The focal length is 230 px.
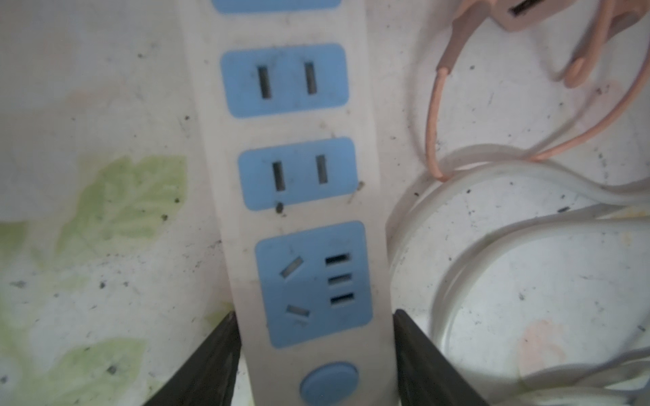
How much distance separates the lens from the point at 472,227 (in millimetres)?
113

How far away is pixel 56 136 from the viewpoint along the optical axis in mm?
79

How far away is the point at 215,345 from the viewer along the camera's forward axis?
0.075m

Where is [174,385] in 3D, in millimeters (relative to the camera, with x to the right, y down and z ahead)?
(-38, 48, 61)

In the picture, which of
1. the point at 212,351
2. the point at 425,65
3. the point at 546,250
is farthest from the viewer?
the point at 546,250

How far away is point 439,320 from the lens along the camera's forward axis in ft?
0.380

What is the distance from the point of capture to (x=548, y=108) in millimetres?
112

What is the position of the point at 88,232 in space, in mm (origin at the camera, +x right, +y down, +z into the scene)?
(-84, 13, 84)

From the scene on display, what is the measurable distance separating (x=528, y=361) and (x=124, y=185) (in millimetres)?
219

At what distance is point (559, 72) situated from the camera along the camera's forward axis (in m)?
0.111

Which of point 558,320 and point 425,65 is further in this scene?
point 558,320

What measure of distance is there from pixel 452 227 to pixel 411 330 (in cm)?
5.4

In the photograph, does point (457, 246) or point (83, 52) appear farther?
point (457, 246)

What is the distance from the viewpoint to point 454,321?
0.118 meters

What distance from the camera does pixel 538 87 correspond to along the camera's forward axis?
110 mm

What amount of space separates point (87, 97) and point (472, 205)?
0.163 metres

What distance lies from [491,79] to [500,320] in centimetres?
11.7

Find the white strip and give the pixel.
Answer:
[291, 126]
